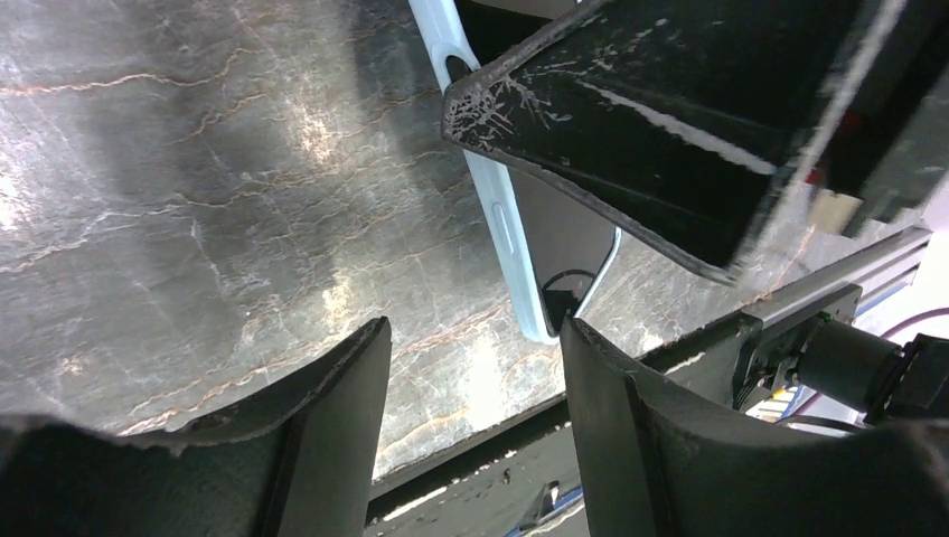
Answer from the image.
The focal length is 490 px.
my fingertips and the light blue phone case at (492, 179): how far apart in m? Round it.
about 0.05 meters
